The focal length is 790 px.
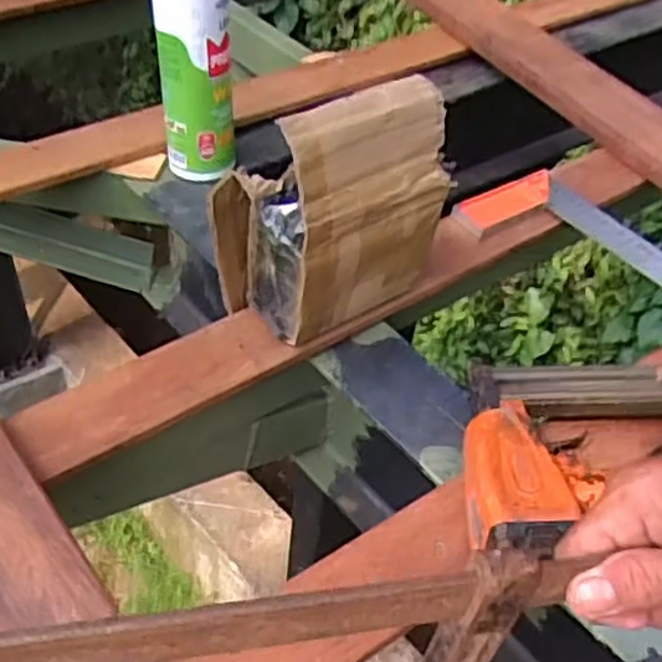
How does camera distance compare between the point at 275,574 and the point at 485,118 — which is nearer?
the point at 485,118

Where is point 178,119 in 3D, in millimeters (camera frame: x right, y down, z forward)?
(-141, -191, 755)

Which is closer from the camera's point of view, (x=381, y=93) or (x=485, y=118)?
(x=381, y=93)

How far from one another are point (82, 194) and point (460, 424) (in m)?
0.466

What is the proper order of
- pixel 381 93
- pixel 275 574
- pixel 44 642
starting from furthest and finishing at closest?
pixel 275 574 → pixel 381 93 → pixel 44 642

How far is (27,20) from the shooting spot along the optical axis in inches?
40.43

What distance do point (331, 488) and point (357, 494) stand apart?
0.083 feet

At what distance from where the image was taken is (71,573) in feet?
1.399

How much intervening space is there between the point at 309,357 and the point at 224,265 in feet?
0.322

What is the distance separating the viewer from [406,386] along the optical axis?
0.607 m

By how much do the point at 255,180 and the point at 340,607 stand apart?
0.371 m

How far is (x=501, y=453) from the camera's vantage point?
0.482 m

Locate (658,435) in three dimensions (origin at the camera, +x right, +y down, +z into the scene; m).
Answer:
(0.234, 0.076, 0.572)

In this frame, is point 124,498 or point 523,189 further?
point 523,189

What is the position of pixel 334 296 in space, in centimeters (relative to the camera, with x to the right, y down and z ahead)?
(0.2, -2.4, 59.4)

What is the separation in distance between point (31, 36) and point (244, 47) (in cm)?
26.8

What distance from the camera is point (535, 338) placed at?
2.693 meters

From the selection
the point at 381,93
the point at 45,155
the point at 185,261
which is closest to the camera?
the point at 381,93

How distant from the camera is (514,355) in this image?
9.413ft

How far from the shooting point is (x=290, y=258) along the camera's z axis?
555mm

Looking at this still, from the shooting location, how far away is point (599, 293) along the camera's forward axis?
258.8 centimetres

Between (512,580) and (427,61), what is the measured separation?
840 mm

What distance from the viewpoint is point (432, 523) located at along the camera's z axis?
49.8 centimetres
